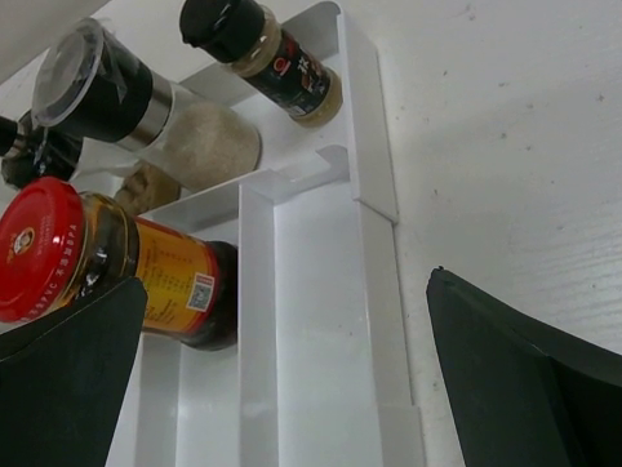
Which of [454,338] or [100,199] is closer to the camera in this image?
[454,338]

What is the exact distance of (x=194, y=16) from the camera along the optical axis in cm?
25.2

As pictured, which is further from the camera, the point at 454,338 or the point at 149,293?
the point at 149,293

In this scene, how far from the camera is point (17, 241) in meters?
0.22

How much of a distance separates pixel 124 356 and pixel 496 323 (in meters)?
0.09

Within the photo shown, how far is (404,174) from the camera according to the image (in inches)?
11.11

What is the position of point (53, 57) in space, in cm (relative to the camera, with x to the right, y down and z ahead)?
(-14.1, -9.6, 27.1)

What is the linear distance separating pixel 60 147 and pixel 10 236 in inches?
4.16

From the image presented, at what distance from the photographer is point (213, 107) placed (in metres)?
0.32

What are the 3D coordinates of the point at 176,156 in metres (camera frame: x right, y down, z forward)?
(-0.083, -0.047, 0.308)

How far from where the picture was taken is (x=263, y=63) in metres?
0.27

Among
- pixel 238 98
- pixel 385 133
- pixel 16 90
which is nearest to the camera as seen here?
pixel 385 133

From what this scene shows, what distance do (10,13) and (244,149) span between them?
0.50m

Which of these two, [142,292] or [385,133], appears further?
[385,133]

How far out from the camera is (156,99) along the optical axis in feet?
0.93

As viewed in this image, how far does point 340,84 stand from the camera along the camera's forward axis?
317 mm

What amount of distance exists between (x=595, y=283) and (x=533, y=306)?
27 millimetres

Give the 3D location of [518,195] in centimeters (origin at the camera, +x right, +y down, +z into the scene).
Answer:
(9.9, -1.8, 24.4)

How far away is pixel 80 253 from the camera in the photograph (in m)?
0.21

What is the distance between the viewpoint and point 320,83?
0.988ft

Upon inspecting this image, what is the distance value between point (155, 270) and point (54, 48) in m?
0.14

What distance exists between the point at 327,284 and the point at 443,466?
0.351 feet

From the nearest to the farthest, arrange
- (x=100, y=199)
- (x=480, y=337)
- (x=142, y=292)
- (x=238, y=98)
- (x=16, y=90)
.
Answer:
(x=480, y=337)
(x=142, y=292)
(x=100, y=199)
(x=238, y=98)
(x=16, y=90)
